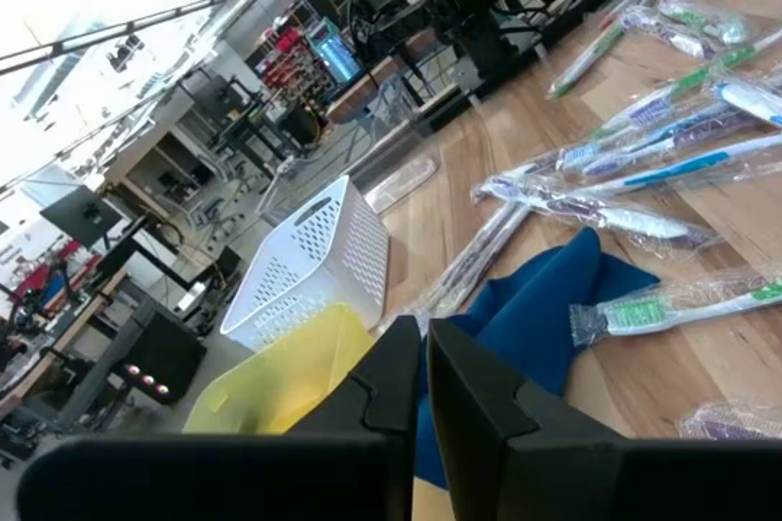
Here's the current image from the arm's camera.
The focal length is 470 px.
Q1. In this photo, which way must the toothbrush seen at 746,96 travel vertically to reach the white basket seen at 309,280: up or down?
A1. down

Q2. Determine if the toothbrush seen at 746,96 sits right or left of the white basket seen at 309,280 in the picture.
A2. right

